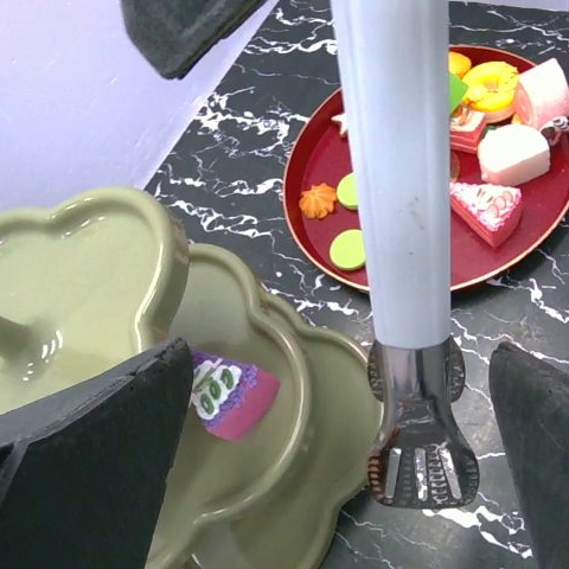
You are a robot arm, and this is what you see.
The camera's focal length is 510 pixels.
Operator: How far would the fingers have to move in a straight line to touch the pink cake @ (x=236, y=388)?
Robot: around 18.2 centimeters
